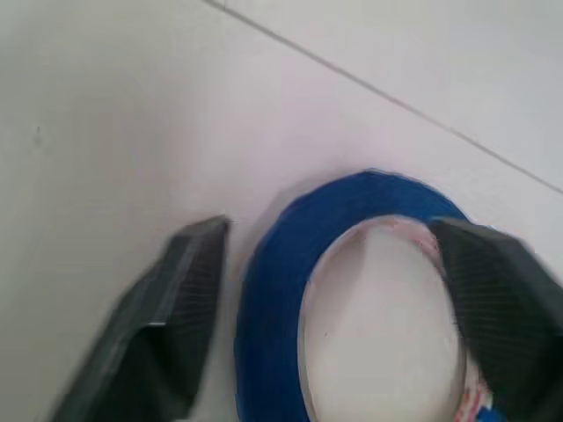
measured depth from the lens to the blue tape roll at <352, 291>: 11.0 cm.
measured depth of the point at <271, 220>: 11.4 cm.
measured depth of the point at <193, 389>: 6.9 cm.
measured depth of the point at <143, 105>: 10.8 cm.
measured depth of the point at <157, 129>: 10.7 cm.
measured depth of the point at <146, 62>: 11.3 cm.
